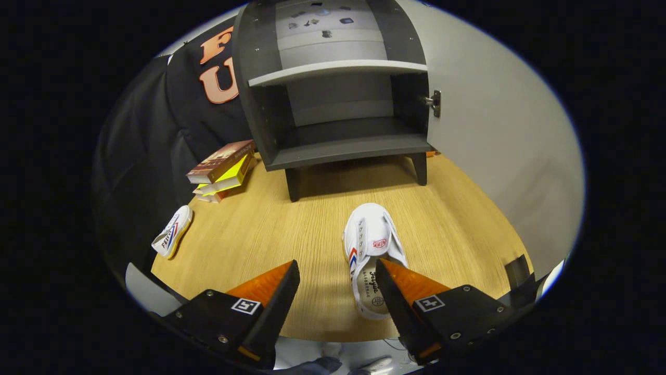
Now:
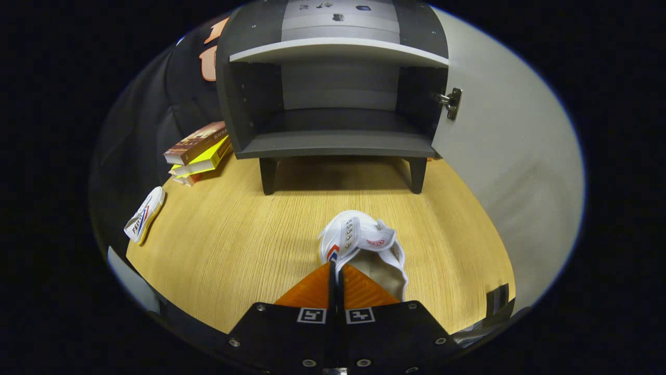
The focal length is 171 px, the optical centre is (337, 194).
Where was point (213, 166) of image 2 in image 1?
[239, 183]
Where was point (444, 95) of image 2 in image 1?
[428, 97]
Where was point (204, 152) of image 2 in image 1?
[228, 171]
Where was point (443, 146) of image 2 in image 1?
[436, 140]
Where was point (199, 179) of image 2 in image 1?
[225, 195]
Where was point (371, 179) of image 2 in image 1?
[382, 179]
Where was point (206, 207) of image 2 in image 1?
[237, 217]
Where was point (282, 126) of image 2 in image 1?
[299, 141]
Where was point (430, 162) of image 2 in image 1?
[431, 157]
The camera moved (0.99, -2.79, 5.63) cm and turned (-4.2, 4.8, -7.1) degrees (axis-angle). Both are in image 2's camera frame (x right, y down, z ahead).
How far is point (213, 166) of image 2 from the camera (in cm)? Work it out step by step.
Match in image 1: (239, 183)
Lens distortion: too large to triangulate
Depth by eye ≈ 36.2 cm
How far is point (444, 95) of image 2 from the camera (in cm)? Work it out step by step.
Match in image 1: (428, 97)
Lens distortion: too large to triangulate
Depth by eye ≈ 20.4 cm
